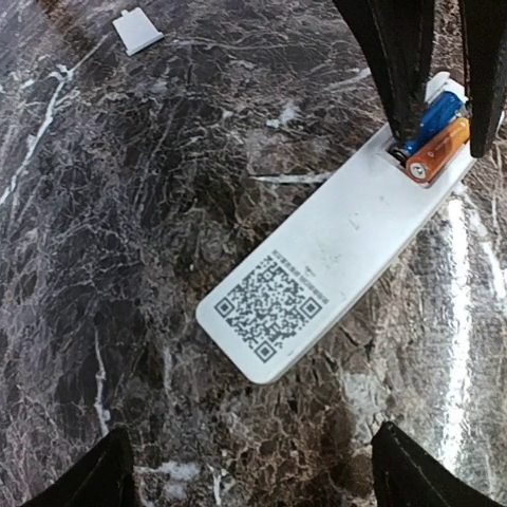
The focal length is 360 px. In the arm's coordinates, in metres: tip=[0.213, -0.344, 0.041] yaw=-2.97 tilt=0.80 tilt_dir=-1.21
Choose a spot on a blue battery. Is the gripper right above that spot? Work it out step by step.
Blue battery: at (448, 105)
Going straight down, the gripper lands at: (270, 433)
Error right in the picture ≈ 0.083 m
Error up in the picture ≈ 0.118 m
Picture right, in the arm's axes = (cos(yaw), sin(yaw)) = (cos(-2.97), sin(-2.97)) = (-0.985, -0.171)
Picture up, in the arm's axes = (-sin(yaw), cos(yaw)) = (0.171, -0.985)
Move = error right · picture right + error up · picture up = 0.083 · (-0.985, -0.171) + 0.118 · (0.171, -0.985) = (-0.062, -0.130) m
New position = tip + move = (0.213, -0.344) + (-0.062, -0.130) = (0.151, -0.474) m
Distance to move = √((-0.062)² + (-0.130)²) = 0.144 m
Lined up (within 0.02 m)? 0.144 ≥ 0.02, so no
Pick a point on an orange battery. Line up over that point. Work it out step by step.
Orange battery: at (431, 158)
Going straight down, the gripper lands at: (270, 433)
Error right in the picture ≈ 0.066 m
Error up in the picture ≈ 0.090 m
Picture right, in the arm's axes = (cos(yaw), sin(yaw)) = (cos(-2.97), sin(-2.97)) = (-0.985, -0.171)
Picture up, in the arm's axes = (-sin(yaw), cos(yaw)) = (0.171, -0.985)
Move = error right · picture right + error up · picture up = 0.066 · (-0.985, -0.171) + 0.090 · (0.171, -0.985) = (-0.050, -0.100) m
New position = tip + move = (0.213, -0.344) + (-0.050, -0.100) = (0.163, -0.444) m
Distance to move = √((-0.050)² + (-0.100)²) = 0.112 m
Lined up to begin with (within 0.02 m)? 0.112 ≥ 0.02, so no
